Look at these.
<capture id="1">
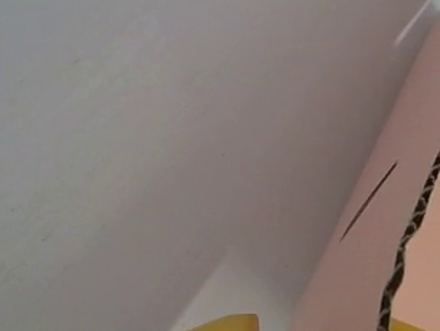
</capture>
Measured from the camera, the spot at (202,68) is 19.9 centimetres away.
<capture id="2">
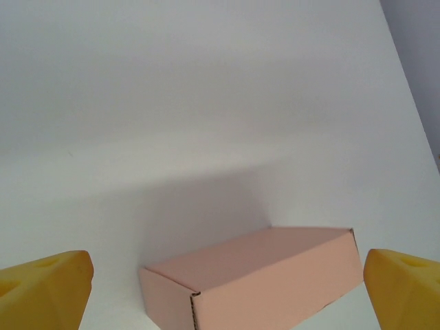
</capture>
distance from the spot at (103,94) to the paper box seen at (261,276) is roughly 19.8 centimetres
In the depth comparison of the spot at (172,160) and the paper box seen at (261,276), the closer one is the paper box seen at (261,276).
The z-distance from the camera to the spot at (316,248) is 19.1 centimetres.
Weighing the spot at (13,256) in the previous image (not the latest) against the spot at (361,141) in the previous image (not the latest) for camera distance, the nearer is the spot at (13,256) in the previous image (not the latest).
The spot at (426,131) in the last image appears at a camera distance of 60.4 centimetres.
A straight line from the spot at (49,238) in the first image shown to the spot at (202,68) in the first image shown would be 7.7 centimetres long.
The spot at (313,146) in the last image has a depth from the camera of 37.9 centimetres.
